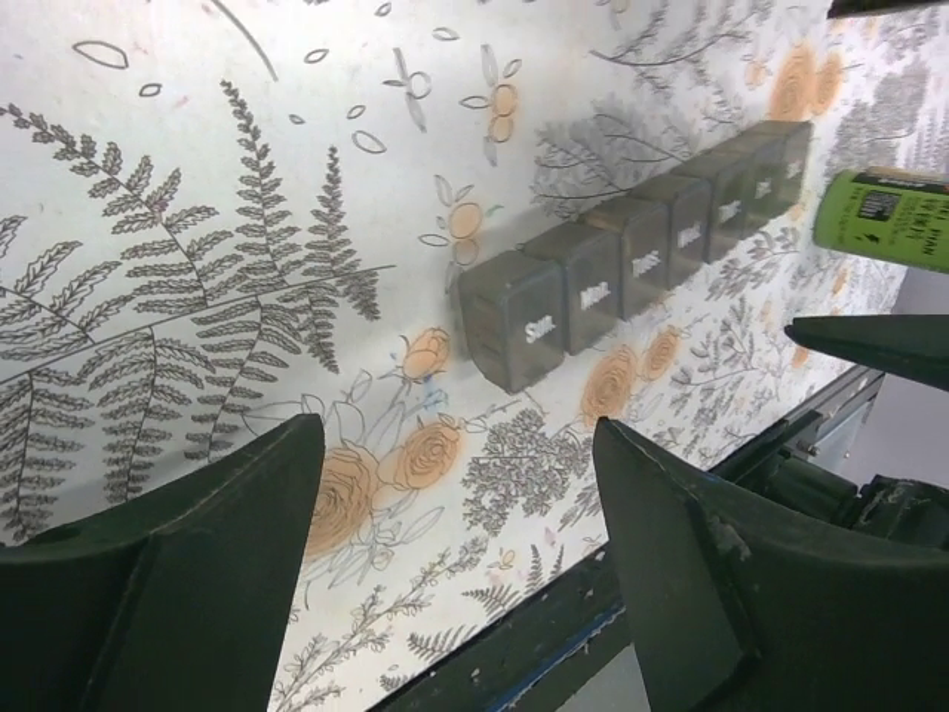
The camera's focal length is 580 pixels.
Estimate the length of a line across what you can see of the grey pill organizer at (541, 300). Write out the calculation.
Real size: about 4.1 cm
Edge pixels: (618, 196), (665, 290)
Size in pixels = sqrt((665 - 618)^2 + (290 - 196)^2) = 105 px
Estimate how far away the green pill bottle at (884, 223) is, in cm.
34.8
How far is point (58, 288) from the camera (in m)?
0.116
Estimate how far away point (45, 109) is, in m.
0.104
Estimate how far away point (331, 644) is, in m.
0.209
